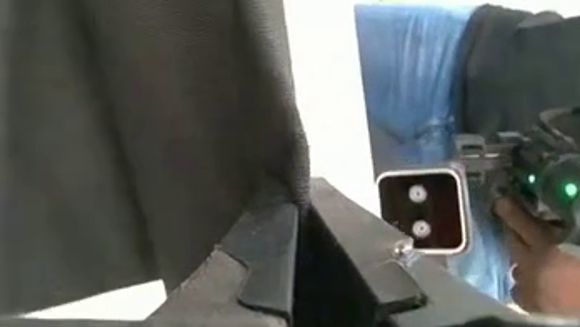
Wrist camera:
Along the camera's viewing axis, the spot at pixel [414, 279] is 2.7 inches out.
Between the spot at pixel [309, 266] and the spot at pixel [224, 272], the object deeper in the scene is the spot at pixel [309, 266].
As for the spot at pixel [385, 214] and the spot at pixel [280, 259], the farther away is the spot at pixel [385, 214].
From the viewpoint of this photo, the spot at pixel [414, 296] is 2.5 inches away.
Measured from the camera, the spot at pixel [329, 259] is 3.2 inches away.
Going straight from the spot at pixel [329, 259] to the spot at pixel [224, 272] covers 0.7 inches.
